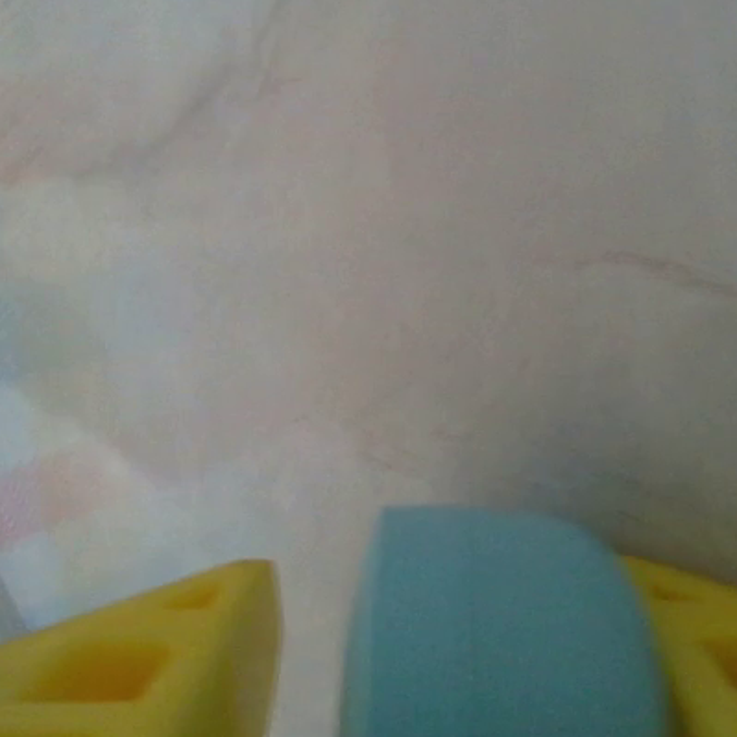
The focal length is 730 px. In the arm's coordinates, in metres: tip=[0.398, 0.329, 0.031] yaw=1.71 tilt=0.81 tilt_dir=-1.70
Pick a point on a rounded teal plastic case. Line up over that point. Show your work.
Rounded teal plastic case: at (503, 634)
Going straight down, the gripper lands at: (516, 542)
Error right in the picture ≈ 0.021 m
Error up in the picture ≈ 0.012 m (measured in the arm's xy plane; from this camera angle, the point appears below the landing spot)
Picture right, in the arm's axes = (cos(yaw), sin(yaw)) = (cos(1.71), sin(1.71)) = (-0.139, 0.990)
Picture up, in the arm's axes = (-sin(yaw), cos(yaw)) = (-0.990, -0.139)
Move = error right × picture right + error up × picture up = 0.021 × (-0.139, 0.990) + 0.012 × (-0.990, -0.139) = (-0.015, 0.019) m
Goal = tip + move = (0.398, 0.329) + (-0.015, 0.019) = (0.383, 0.348) m
Distance to move = √((-0.015)² + 0.019²) = 0.024 m
Already lined up (within 0.02 m)? 0.024 ≥ 0.02, so no
